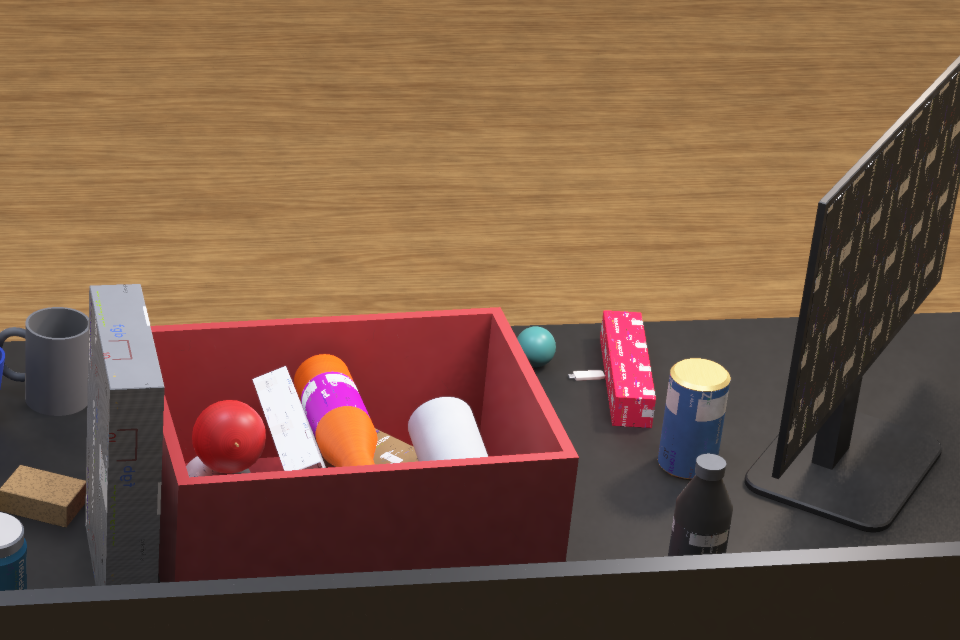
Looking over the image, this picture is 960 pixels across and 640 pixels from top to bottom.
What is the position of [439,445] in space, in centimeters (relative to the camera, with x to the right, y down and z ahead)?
(-4.1, 12.7, 267.8)

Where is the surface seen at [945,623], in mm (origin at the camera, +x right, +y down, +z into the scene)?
(403, 263, 2299)

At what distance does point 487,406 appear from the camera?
2.906 metres

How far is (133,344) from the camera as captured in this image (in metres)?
2.518

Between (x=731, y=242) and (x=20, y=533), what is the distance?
237.1 centimetres

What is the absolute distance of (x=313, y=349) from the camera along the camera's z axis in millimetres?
2831

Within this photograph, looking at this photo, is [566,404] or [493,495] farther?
[566,404]

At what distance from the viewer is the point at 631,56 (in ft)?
17.723

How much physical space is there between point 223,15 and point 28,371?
2.574 m

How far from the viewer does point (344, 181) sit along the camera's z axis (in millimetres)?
4806

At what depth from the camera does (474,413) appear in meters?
2.927

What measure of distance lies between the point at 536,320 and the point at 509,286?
0.118 metres

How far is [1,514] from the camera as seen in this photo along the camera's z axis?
8.492ft

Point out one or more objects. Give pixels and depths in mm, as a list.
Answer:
- can (692, 415): 2881 mm

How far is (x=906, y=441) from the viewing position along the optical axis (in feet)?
9.905

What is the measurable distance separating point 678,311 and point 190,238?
848 mm

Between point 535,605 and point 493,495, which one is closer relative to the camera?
point 535,605

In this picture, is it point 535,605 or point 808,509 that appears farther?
point 808,509
